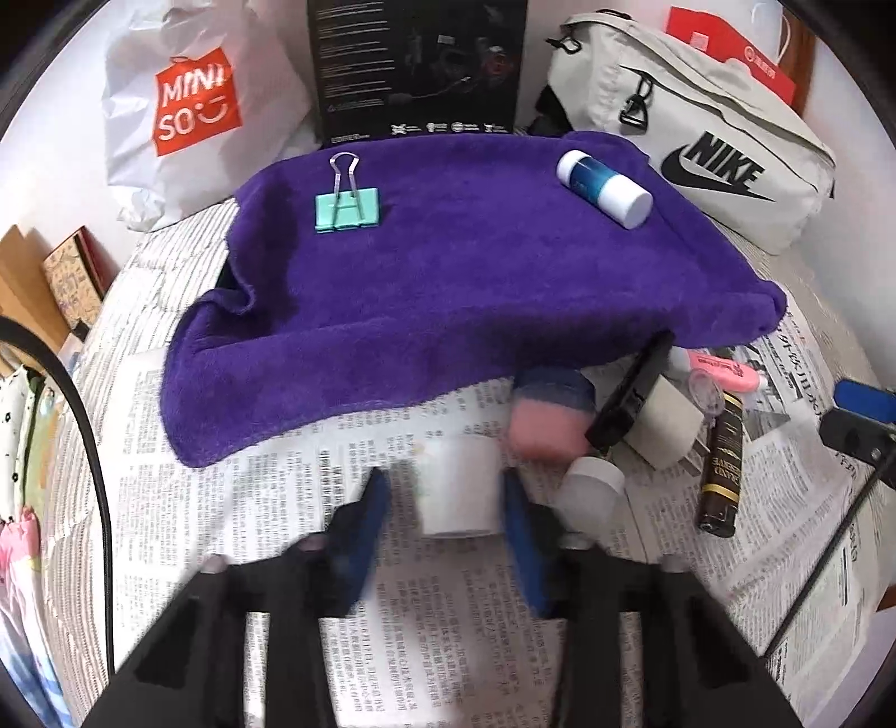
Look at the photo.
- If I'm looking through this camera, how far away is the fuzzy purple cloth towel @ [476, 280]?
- I'd estimate 7.0 in.
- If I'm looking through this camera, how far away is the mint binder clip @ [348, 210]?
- I'd estimate 7.8 in.
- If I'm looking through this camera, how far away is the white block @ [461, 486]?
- I'd estimate 4.1 in.
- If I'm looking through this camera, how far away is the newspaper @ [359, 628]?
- I'd estimate 3.9 in.
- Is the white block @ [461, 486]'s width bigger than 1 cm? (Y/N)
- Y.
